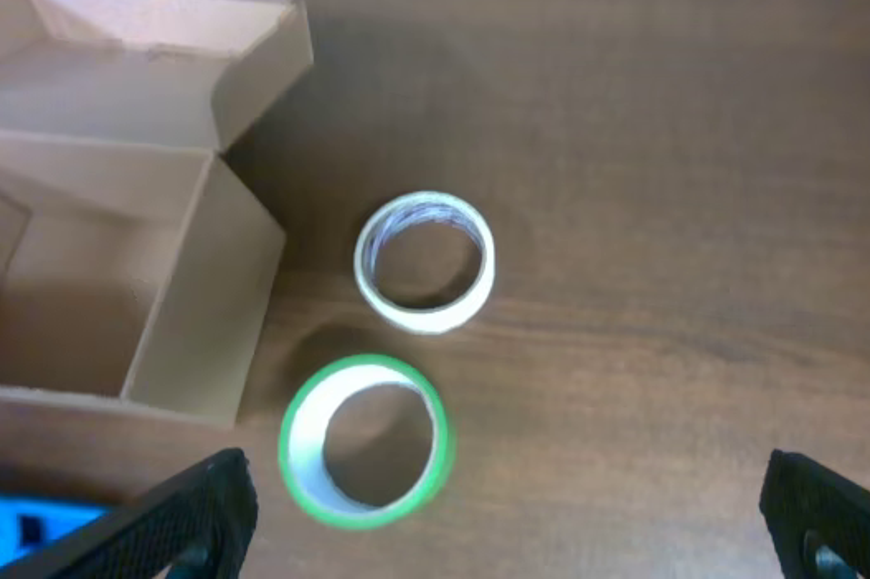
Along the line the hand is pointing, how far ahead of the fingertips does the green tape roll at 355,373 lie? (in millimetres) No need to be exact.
186 mm.

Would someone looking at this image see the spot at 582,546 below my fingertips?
Yes.

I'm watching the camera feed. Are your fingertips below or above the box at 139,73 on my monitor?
Below.

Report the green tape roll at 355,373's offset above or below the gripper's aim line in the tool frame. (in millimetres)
106 mm down.

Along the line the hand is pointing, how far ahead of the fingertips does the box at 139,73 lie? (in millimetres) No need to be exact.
303 mm.

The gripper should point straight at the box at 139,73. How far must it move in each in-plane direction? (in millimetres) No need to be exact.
250 mm to the left, 50 mm up.

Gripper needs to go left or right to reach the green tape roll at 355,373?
Left.

